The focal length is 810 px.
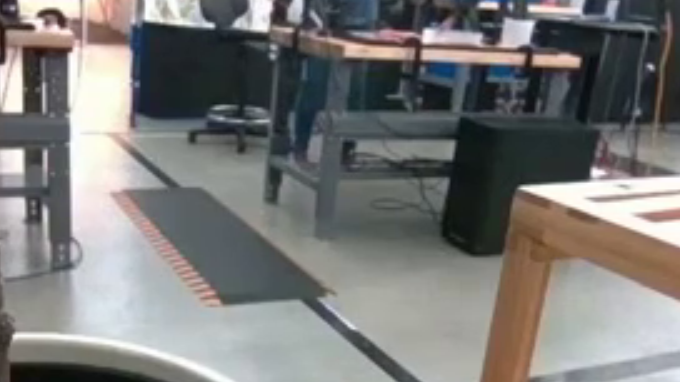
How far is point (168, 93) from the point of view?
5.11 meters

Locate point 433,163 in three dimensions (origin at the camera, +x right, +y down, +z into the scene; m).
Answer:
(0.530, -0.146, 4.779)

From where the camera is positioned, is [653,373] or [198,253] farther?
[198,253]

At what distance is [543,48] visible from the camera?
3851 millimetres

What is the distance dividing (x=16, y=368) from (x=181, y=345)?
2.26 metres

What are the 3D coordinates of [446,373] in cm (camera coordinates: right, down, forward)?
(32.7, 56.8, 249.4)

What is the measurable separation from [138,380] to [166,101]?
498.6 centimetres

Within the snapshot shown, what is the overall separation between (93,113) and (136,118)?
0.41 metres

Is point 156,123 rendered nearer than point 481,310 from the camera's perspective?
No

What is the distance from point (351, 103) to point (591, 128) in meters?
1.07

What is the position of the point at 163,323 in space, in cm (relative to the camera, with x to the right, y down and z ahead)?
(-58.5, 43.8, 261.9)

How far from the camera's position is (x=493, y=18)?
3710 mm

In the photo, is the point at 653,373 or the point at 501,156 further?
the point at 501,156

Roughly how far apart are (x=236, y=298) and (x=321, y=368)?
569 millimetres

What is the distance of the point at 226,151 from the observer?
5.15 meters

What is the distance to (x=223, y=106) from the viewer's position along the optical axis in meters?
5.29

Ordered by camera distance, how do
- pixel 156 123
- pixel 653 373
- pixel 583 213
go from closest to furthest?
pixel 583 213 → pixel 653 373 → pixel 156 123

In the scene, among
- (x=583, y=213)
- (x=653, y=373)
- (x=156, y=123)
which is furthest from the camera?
(x=156, y=123)

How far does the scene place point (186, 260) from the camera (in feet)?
10.51

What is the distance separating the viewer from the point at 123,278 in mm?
2953

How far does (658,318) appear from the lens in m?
3.07

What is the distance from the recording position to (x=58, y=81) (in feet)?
9.96

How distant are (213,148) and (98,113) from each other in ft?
2.83
